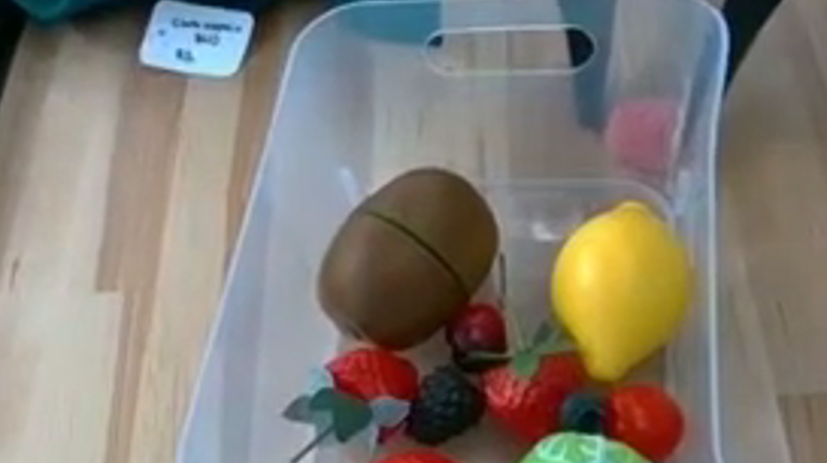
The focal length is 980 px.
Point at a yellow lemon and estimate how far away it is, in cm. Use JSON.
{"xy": [619, 292], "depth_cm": 29.6}
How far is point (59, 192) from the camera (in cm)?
43.3
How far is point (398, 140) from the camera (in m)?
0.397
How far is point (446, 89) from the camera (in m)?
0.387
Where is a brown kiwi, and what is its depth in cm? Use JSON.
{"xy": [407, 258], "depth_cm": 31.7}
